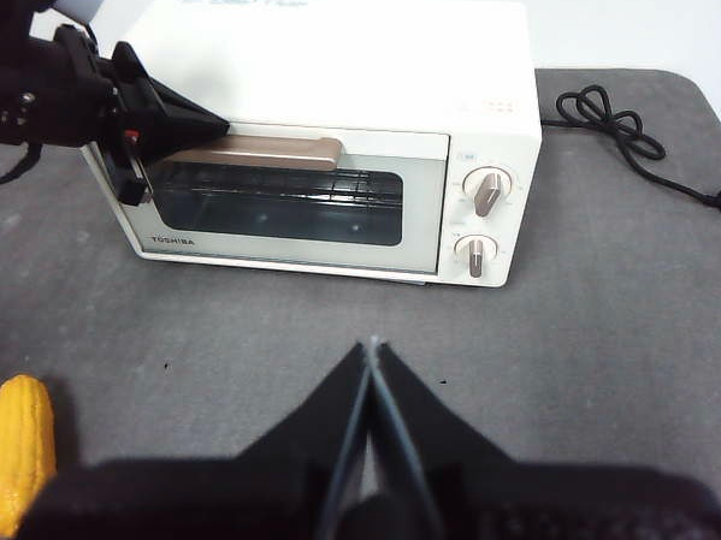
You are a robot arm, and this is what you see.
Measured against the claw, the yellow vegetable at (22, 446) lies left.
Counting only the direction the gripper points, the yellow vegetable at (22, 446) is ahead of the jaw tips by 21 cm.
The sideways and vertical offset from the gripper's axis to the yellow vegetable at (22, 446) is 26 cm left and 21 cm down.
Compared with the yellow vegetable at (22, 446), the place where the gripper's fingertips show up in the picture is higher.
